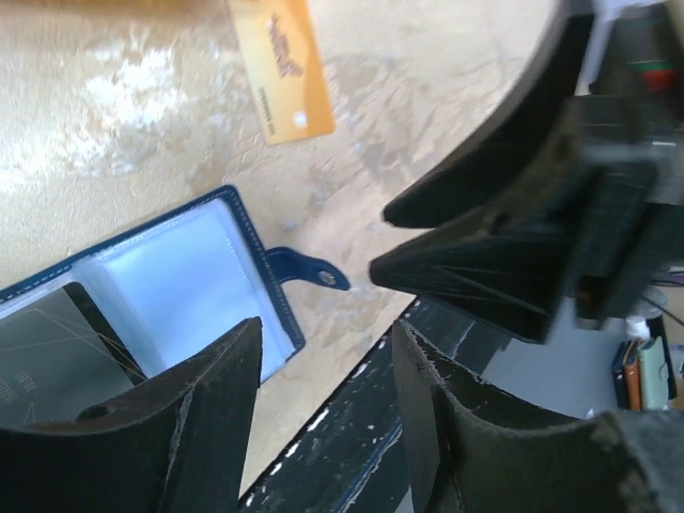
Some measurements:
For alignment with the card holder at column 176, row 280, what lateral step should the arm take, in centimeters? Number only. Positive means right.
-6.9
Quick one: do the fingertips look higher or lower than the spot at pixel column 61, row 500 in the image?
higher
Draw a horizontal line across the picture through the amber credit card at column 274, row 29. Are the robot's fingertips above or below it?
below
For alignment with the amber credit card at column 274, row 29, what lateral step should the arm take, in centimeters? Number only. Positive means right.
-3.2
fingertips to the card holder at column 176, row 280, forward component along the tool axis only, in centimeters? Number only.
3.7
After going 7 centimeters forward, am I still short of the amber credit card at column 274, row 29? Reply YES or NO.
YES
